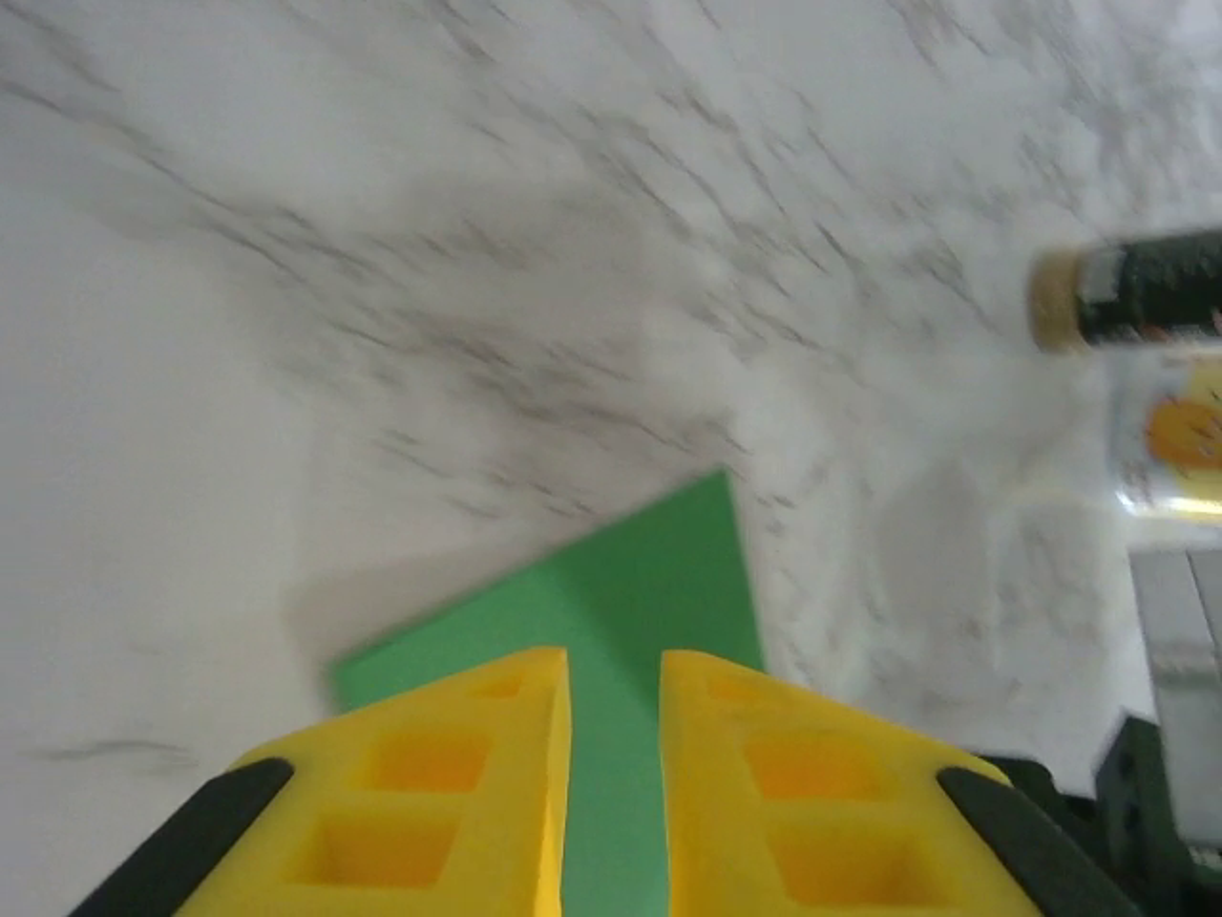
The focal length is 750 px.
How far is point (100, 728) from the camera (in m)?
0.10
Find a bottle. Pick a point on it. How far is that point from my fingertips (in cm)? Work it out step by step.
Where the fingertips would meet: at (616, 688), depth ≈ 9.5 cm
Bottle: at (1152, 291), depth ≈ 23.4 cm
Forward = object depth - fingertip depth = 23.4 - 9.5 = 13.9 cm
Right of the fingertips ≈ 17.1 cm
Down from the fingertips ≈ -8.2 cm
Distance = √(forward² + right² + down²) = √(13.9² + 17.1² + (-8.2)²) = 23.5 cm
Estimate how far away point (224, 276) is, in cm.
11.0
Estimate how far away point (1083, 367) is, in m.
0.30
